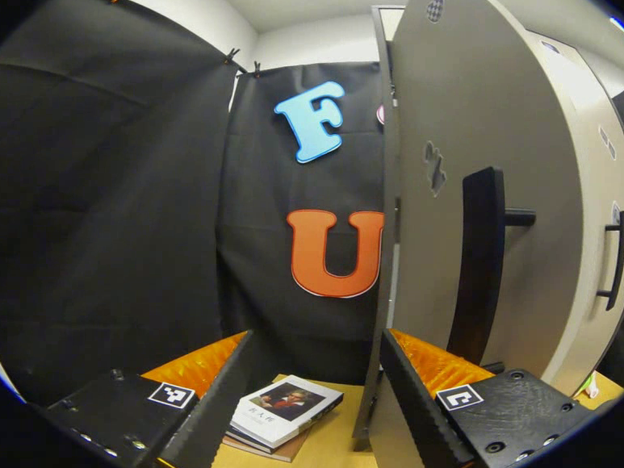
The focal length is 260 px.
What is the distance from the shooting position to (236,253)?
0.851m

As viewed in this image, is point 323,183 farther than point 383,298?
Yes

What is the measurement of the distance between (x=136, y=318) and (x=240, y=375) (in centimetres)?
66.1

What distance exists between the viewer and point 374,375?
324 millimetres

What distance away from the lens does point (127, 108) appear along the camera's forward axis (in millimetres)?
453

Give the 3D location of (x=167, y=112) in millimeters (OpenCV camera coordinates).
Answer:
(-424, -386, 580)

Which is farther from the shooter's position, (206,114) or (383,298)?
(206,114)

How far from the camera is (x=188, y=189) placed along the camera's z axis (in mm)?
714

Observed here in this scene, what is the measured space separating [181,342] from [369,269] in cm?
66.4

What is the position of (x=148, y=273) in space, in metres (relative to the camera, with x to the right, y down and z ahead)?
(-0.451, 0.129, 0.604)

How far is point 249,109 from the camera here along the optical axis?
855mm

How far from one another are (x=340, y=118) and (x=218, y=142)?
1.422 ft

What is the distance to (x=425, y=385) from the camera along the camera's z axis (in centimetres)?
7.9

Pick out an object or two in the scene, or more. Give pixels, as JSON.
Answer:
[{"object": "wooden table", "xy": [322, 460]}]

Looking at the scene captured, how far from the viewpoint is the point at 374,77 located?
0.767m

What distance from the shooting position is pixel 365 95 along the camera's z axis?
0.781 meters

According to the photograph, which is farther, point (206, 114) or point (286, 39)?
point (286, 39)

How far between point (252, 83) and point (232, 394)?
43.32 inches
